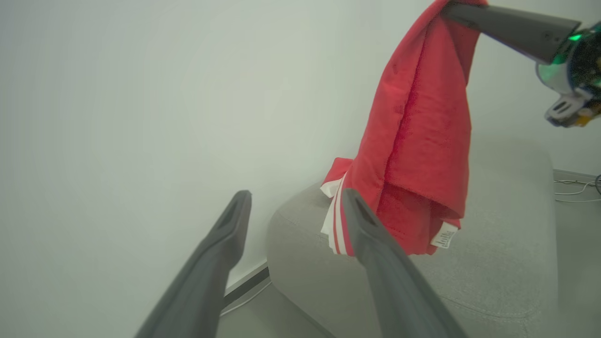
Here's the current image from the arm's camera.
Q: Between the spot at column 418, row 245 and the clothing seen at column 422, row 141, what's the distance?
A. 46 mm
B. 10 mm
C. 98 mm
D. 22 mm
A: C
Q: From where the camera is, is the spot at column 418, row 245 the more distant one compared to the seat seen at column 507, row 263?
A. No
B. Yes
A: A
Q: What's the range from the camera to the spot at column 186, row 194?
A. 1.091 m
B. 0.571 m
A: B
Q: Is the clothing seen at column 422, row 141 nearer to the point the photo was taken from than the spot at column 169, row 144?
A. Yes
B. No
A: A
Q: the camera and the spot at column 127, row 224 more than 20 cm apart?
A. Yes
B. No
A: A
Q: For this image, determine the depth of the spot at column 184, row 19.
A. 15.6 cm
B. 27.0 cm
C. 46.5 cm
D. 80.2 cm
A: C
